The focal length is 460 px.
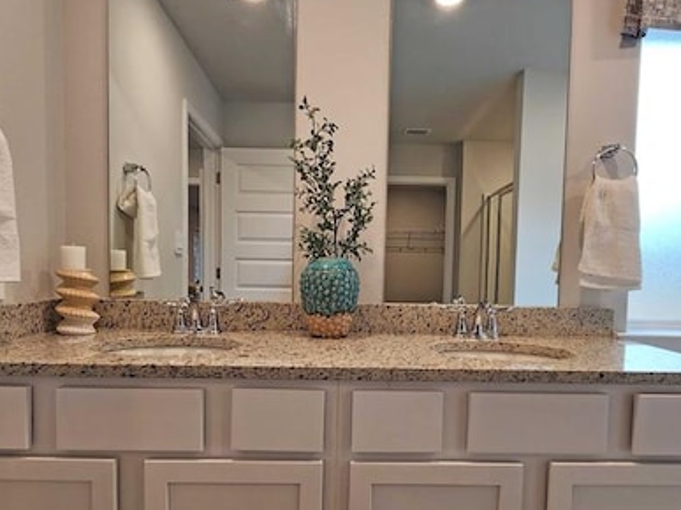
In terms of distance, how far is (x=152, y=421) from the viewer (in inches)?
40.6

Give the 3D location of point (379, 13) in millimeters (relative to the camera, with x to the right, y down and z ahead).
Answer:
(128, -786, 1533)

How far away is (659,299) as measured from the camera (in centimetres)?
172

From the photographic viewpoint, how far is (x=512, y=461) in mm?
1043

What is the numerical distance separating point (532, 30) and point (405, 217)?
2.44ft

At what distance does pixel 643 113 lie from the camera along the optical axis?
1.70m

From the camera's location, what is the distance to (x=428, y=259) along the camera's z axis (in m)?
1.55

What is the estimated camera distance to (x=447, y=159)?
1539mm

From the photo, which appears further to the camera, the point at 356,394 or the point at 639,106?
the point at 639,106

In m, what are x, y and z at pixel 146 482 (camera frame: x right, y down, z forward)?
(-0.43, 0.51, 1.03)

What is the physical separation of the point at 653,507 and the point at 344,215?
1120 millimetres

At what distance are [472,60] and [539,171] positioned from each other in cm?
43

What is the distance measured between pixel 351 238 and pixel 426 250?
263mm

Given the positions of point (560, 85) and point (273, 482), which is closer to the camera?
point (273, 482)

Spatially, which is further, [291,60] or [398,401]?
[291,60]

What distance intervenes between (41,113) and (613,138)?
71.7 inches

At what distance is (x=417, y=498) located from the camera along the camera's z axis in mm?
1041

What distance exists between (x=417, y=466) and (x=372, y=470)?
10 cm

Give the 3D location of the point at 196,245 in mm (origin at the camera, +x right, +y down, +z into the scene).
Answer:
(-486, -30, 1582)

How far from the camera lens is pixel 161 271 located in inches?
62.2

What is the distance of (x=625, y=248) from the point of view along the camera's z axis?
1437mm
